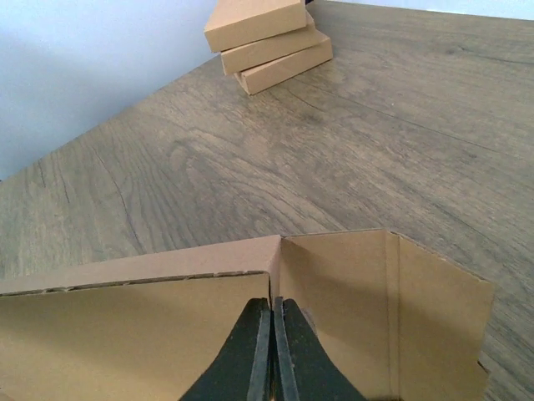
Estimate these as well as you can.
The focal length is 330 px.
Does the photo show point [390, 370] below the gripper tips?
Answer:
Yes.
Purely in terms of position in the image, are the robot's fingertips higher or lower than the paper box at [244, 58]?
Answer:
Lower.
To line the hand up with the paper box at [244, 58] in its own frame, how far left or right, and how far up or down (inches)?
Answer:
Left 1.4 inches; up 2.4 inches.
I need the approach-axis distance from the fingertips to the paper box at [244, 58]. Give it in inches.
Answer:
16.3 inches.
